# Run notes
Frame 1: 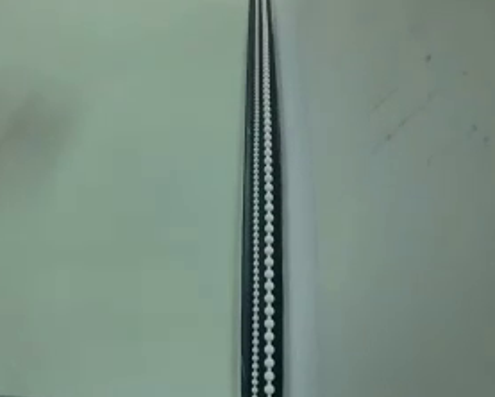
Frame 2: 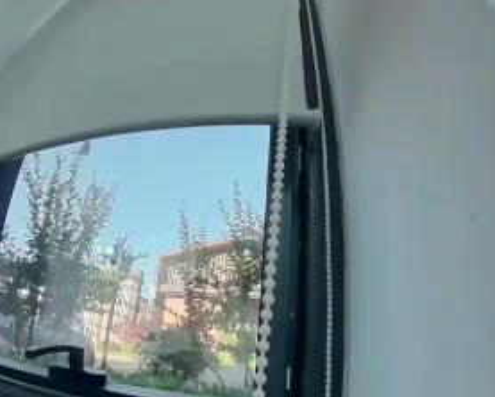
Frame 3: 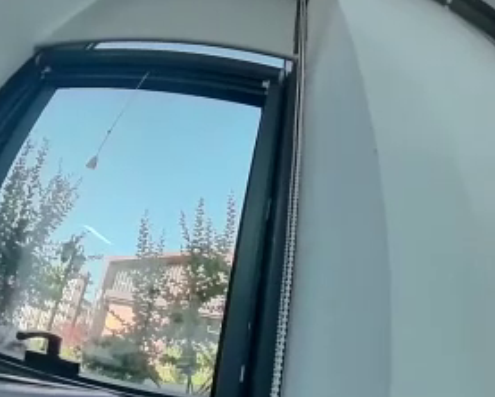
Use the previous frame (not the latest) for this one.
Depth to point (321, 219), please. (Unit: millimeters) Looks like 284 millimeters.
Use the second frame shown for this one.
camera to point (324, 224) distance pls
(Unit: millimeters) Roughly 278 millimeters.
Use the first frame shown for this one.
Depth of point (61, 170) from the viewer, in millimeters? Looks like 212 millimeters.
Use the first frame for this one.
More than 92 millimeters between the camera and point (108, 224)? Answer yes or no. yes
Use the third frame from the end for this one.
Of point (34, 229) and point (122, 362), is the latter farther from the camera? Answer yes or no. no
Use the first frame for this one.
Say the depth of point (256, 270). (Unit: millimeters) It's roughly 188 millimeters from the lens.
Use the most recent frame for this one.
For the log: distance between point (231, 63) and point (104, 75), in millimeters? About 338 millimeters apart.
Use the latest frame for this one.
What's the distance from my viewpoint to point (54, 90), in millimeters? I'd estimate 723 millimeters.
